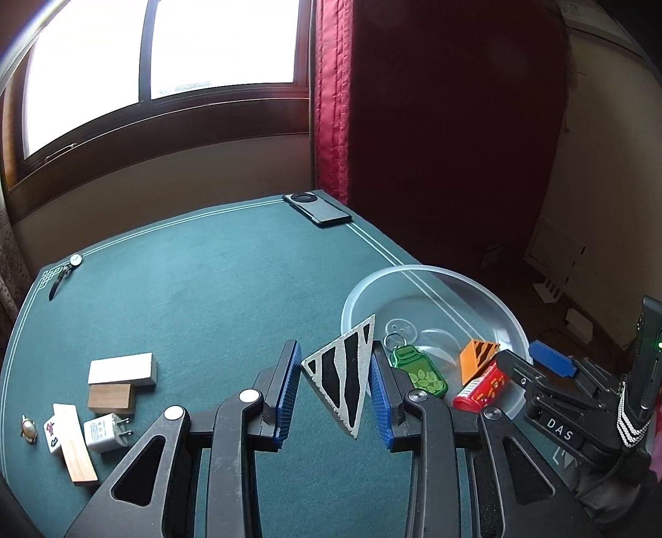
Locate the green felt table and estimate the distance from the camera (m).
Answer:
(207, 281), 0.318 m

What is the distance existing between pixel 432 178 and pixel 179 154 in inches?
26.94

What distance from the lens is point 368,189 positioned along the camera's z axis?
54.7cm

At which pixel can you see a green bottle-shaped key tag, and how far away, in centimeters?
(419,368), 22.2 centimeters

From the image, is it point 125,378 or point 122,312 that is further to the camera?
point 122,312

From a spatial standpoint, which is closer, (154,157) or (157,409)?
(157,409)

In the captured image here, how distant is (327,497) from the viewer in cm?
14.3

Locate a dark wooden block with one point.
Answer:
(112, 398)

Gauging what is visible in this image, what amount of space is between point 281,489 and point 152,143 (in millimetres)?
736

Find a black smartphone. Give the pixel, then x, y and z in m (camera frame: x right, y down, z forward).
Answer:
[317,209], at (-0.027, -0.143, 0.499)

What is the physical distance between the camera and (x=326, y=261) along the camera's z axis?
376 mm

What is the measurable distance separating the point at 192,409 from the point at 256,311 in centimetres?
13.6

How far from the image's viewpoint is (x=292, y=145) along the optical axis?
2.161ft

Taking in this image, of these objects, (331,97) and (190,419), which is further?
(331,97)

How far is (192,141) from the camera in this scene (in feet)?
1.698

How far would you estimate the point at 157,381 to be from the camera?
0.649 feet

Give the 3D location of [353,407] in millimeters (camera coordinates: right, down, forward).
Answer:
(9, 51, 93)

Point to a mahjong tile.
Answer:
(53,431)

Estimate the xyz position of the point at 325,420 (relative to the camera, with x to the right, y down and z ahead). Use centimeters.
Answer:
(-0.6, 12.1, 19.7)

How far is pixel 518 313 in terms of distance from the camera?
125.5cm

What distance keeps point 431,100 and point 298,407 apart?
67.2 cm

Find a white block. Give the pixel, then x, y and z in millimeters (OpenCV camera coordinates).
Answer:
(121,368), at (-215, 90, 183)

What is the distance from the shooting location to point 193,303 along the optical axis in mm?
286
